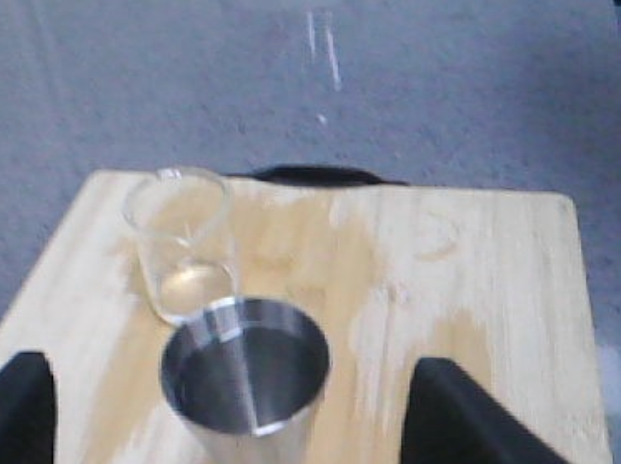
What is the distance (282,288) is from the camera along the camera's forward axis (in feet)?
1.350

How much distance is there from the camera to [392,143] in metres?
0.537

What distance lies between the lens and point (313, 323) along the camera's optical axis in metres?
0.238

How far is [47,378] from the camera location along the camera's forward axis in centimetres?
10.3

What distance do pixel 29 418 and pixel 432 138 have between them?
1.523ft

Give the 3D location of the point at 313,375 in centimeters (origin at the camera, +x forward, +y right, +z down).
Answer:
(23.4, 0.1, 4.0)

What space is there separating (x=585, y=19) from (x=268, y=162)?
11.43 inches

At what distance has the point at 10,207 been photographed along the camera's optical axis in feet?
1.646

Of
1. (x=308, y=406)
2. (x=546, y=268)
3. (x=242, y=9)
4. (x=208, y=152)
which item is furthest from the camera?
(x=242, y=9)

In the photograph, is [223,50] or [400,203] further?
[223,50]

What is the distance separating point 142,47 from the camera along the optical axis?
0.663 metres

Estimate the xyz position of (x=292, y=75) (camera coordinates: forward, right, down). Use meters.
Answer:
(0.612, -0.014, -0.118)

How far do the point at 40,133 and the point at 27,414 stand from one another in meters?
0.509

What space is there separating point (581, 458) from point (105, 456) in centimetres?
18.7

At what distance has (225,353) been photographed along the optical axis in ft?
0.801

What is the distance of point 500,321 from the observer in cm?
38.7

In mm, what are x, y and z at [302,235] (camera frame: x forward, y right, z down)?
(442, -5, 2)

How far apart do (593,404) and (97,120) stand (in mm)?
380

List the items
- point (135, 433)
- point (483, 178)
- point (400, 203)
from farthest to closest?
point (483, 178)
point (400, 203)
point (135, 433)

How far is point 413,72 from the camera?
60.6 centimetres

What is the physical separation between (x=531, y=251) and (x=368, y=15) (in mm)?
327

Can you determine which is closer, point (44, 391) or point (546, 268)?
point (44, 391)

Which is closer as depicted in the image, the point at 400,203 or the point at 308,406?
the point at 308,406
